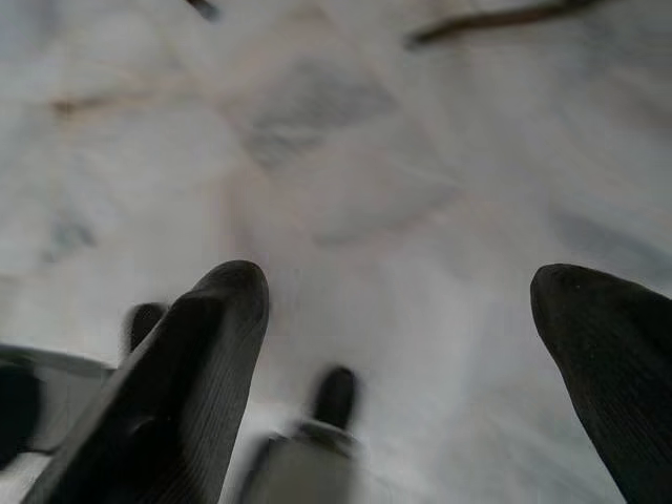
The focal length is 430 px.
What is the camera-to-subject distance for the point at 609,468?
75 millimetres

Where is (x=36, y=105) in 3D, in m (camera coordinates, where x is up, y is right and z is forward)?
(0.277, -0.574, 0.808)

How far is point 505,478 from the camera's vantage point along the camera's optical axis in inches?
23.39

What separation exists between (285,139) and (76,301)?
1.498 ft

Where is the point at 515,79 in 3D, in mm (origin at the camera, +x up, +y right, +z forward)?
(315, 331, 776)

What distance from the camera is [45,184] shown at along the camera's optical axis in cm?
78.1

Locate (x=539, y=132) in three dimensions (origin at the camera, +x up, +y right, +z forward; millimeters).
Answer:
(213, 371, 767)

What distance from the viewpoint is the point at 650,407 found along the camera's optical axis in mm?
62

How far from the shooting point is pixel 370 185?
0.729 meters

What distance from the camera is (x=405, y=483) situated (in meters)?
0.603

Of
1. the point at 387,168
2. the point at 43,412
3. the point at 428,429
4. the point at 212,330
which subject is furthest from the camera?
the point at 387,168

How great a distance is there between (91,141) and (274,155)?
35.1 cm

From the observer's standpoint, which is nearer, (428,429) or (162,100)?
(428,429)

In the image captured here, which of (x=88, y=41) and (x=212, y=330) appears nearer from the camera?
(x=212, y=330)

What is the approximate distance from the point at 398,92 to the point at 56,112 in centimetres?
64.7

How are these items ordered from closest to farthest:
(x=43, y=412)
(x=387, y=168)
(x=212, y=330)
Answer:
(x=212, y=330)
(x=43, y=412)
(x=387, y=168)

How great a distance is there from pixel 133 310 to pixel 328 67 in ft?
1.794

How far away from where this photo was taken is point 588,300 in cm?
7.8

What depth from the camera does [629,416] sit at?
0.221ft

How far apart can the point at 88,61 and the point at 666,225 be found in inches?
43.72

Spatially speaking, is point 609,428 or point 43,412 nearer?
point 609,428

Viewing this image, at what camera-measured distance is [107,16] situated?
82.1 cm

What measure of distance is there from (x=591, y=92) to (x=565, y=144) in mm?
110
